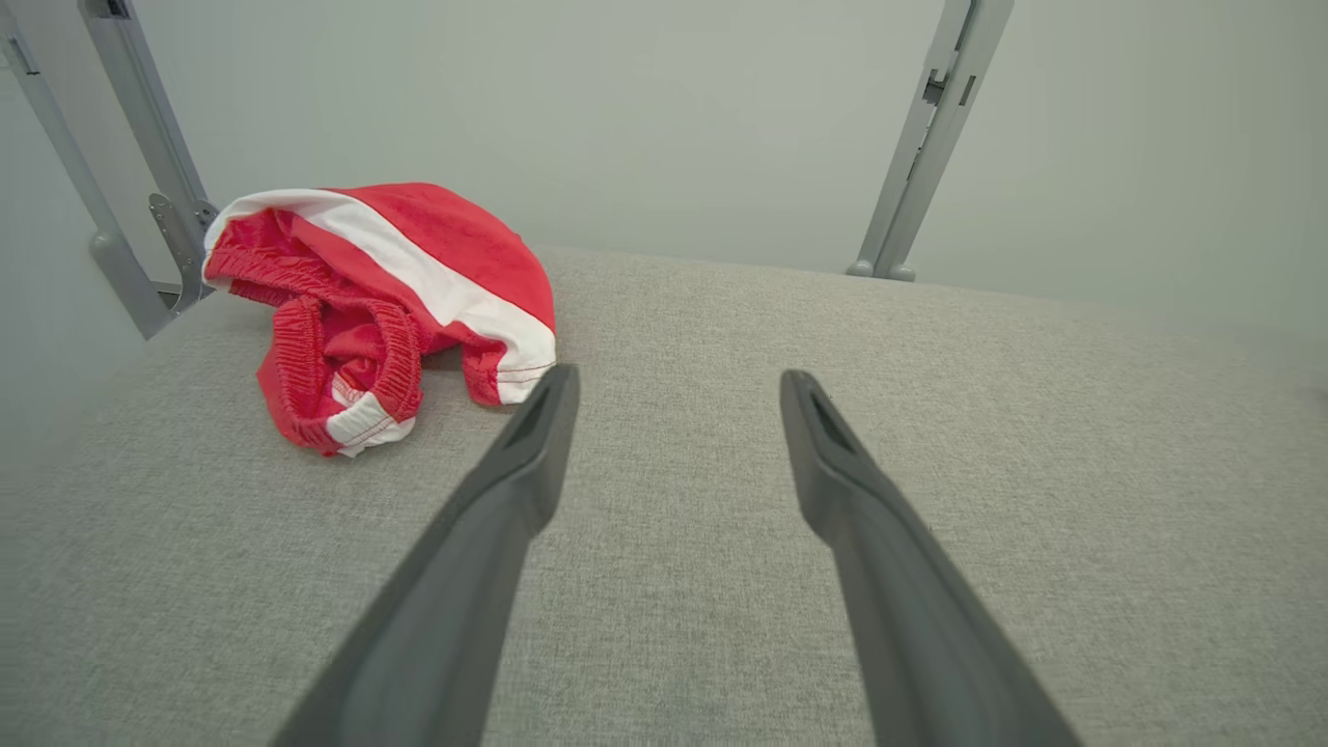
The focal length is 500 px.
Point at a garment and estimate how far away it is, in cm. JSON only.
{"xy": [394, 273], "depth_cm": 28.1}
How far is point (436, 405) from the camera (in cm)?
25.9
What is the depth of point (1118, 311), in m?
0.44
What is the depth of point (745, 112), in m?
0.61
